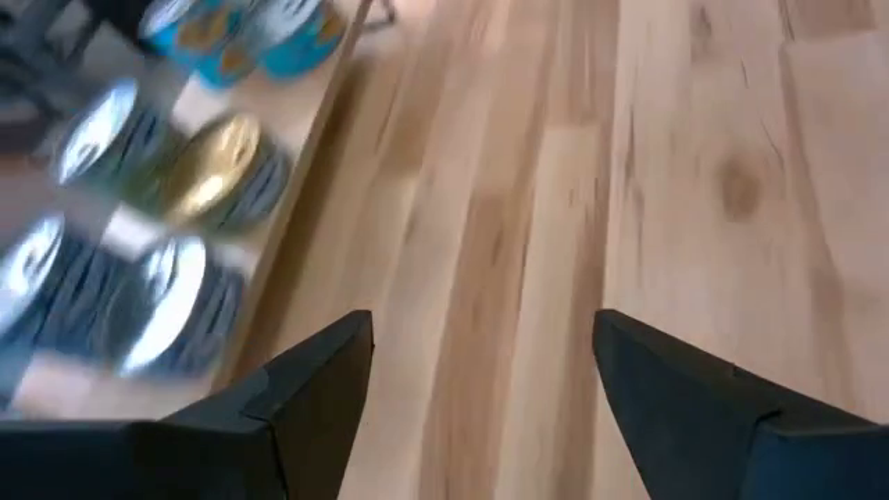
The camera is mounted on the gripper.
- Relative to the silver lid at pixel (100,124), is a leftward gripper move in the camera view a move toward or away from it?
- toward
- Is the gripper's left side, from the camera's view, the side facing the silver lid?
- yes
